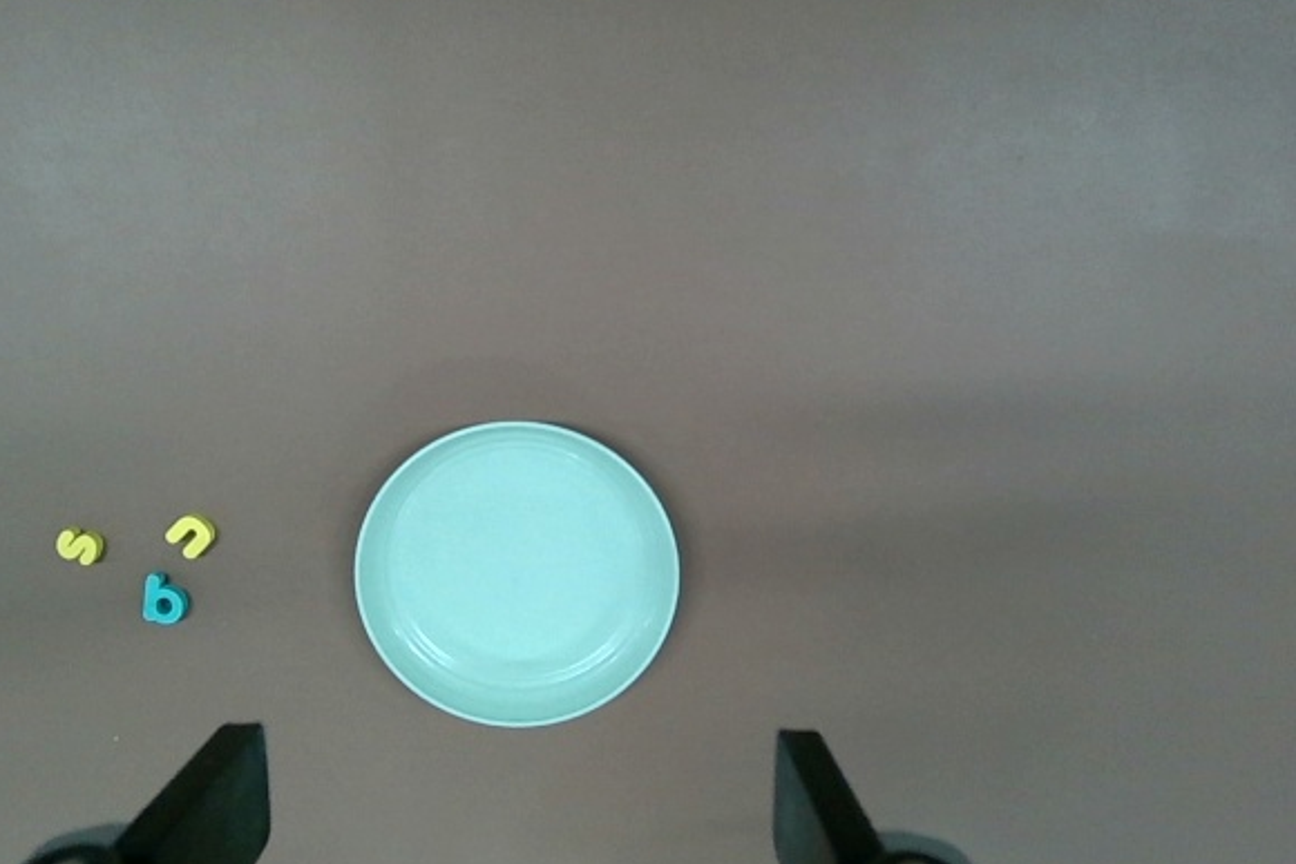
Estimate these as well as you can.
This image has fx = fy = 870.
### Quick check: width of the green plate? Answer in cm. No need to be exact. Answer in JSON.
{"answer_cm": 20}

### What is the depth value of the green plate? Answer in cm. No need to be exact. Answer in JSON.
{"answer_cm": 55}

